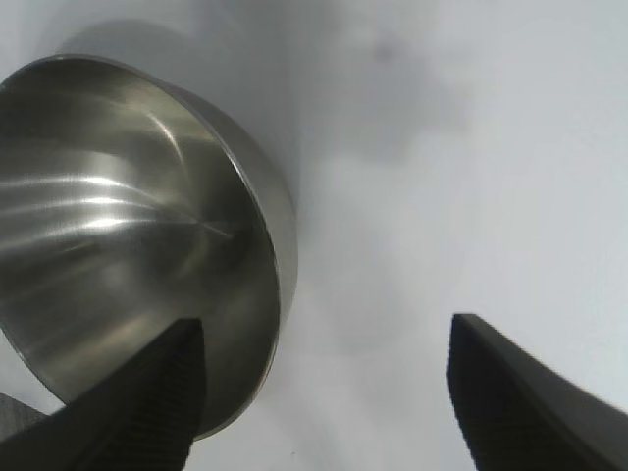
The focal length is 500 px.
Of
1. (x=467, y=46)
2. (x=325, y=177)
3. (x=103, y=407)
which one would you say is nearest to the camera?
(x=103, y=407)

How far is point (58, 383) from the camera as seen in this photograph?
30.1cm

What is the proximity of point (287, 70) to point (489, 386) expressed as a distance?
0.758 ft

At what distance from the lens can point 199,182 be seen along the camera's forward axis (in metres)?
0.32

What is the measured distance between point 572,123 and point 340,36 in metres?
0.13

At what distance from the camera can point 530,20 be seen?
245 millimetres

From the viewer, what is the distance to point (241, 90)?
0.30m

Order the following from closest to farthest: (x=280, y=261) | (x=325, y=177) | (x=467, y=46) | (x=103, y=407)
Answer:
(x=103, y=407), (x=280, y=261), (x=467, y=46), (x=325, y=177)

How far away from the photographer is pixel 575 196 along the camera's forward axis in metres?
0.25

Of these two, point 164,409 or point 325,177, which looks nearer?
point 164,409

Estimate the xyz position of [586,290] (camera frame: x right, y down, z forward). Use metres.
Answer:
(0.138, 0.034, 0.260)

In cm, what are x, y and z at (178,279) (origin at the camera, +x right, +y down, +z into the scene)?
(-9.4, 3.7, 34.0)

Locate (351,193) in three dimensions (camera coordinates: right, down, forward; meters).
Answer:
(0.020, -0.018, 0.291)

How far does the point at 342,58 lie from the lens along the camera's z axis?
27.7cm

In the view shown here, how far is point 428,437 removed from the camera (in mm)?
305

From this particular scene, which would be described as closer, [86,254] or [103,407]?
[103,407]

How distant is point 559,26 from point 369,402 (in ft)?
0.76

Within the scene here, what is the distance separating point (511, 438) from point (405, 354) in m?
0.21

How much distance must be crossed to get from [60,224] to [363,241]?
19.0 cm

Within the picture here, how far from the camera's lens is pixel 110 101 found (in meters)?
0.29

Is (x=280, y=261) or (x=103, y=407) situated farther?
(x=280, y=261)

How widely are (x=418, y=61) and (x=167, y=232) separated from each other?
0.19 m

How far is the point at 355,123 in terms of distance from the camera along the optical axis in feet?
0.93
